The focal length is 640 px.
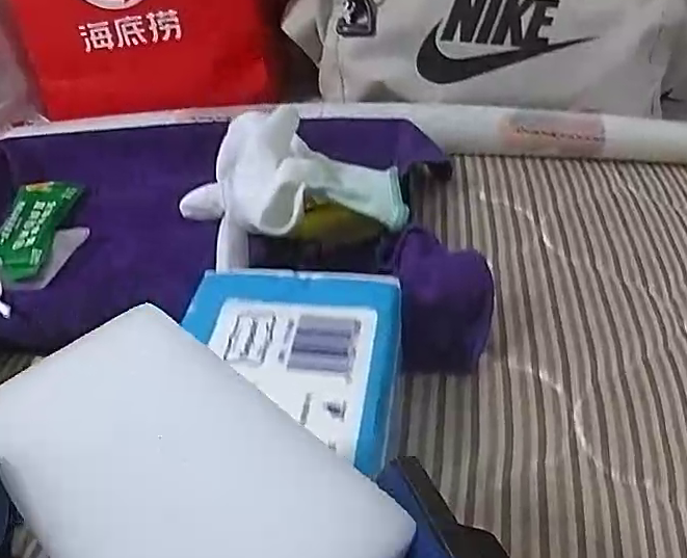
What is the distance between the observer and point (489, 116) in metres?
0.458

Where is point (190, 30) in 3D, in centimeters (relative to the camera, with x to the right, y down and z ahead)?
(-12.2, -21.3, 50.6)

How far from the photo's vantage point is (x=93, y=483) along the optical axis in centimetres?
9.4

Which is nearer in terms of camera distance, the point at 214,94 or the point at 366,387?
the point at 366,387

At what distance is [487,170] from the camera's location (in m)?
0.460

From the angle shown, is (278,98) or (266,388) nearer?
(266,388)

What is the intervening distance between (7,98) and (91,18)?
0.127 m

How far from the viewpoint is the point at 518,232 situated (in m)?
0.404

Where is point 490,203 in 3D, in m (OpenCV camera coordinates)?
(0.102, -0.051, 0.431)

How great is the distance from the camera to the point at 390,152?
431mm

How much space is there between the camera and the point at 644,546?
0.753ft

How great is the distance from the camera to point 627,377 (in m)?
0.303

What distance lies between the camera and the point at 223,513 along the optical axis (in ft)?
0.309

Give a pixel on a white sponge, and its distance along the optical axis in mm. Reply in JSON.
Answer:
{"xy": [190, 517], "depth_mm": 93}

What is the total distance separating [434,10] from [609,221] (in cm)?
20.0

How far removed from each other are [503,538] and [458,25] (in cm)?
36.4

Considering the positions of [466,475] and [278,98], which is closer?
[466,475]

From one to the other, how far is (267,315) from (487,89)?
0.988 ft
